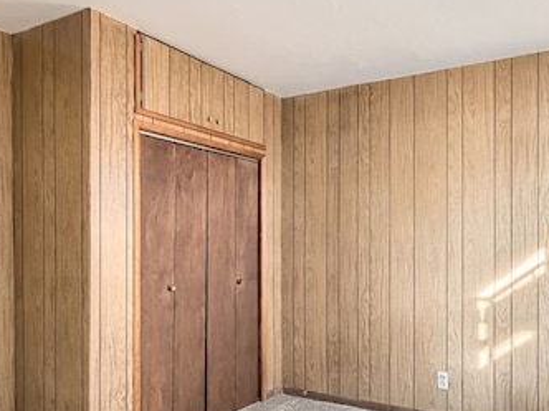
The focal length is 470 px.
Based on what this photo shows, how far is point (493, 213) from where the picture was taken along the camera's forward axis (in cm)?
297

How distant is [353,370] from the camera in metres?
3.55

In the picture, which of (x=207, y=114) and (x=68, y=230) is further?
(x=207, y=114)

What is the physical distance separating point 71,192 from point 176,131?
29.1 inches

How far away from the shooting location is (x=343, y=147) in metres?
3.75

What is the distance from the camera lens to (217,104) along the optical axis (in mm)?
3517

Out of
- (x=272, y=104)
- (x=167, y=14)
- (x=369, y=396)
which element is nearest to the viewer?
(x=167, y=14)

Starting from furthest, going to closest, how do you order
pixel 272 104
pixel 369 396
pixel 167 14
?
pixel 272 104 > pixel 369 396 > pixel 167 14

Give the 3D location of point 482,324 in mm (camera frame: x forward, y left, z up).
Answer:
(2950, -1412, -808)

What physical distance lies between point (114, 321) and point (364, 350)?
1809 millimetres

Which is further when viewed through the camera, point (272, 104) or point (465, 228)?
point (272, 104)

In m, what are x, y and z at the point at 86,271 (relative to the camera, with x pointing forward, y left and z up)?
(2.70, 0.98, -0.37)

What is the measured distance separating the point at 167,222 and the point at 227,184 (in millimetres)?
631

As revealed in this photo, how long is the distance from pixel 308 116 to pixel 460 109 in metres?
1.28

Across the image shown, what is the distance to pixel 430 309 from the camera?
3.19 metres

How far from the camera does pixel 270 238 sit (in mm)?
3975

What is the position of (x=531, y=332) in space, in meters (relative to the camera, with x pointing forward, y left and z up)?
(2.75, -1.66, -0.82)

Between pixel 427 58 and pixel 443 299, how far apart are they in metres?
1.65

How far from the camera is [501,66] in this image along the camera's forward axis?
3.02 meters

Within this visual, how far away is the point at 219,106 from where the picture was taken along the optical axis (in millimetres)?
3532

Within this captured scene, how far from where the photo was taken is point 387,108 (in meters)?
3.53

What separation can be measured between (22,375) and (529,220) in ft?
10.7

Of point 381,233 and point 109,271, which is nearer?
point 109,271
